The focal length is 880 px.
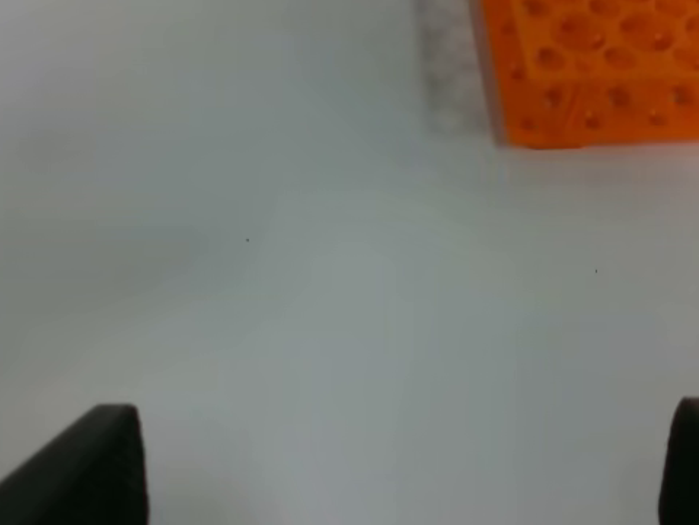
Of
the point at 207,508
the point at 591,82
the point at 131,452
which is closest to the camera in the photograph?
the point at 131,452

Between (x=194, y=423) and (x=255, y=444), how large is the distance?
0.029 meters

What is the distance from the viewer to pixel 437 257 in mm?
463

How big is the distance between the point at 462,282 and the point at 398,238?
0.042 metres

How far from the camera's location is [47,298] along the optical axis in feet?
1.427

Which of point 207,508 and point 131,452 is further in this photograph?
point 207,508

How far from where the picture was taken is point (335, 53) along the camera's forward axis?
0.537 meters

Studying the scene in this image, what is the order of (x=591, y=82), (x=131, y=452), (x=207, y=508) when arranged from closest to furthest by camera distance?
(x=131, y=452), (x=207, y=508), (x=591, y=82)

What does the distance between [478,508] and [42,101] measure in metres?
0.319

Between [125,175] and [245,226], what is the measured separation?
71 millimetres

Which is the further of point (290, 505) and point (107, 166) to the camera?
point (107, 166)

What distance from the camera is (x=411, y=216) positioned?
476mm

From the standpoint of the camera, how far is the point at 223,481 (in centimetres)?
39.2

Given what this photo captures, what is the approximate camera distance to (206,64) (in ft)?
1.717

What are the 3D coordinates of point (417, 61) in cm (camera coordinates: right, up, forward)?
(4.1, 12.2, 53.7)

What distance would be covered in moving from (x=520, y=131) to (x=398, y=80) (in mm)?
80

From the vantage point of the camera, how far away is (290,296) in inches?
17.49

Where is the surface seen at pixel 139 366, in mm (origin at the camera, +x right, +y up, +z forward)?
(-98, -48, 419)

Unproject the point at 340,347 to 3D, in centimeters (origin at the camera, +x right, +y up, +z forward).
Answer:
(-0.5, -4.1, 43.0)

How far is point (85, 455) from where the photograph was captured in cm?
10.6

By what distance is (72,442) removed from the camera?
0.361ft

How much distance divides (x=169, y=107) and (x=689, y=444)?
0.432m

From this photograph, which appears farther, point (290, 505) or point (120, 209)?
point (120, 209)
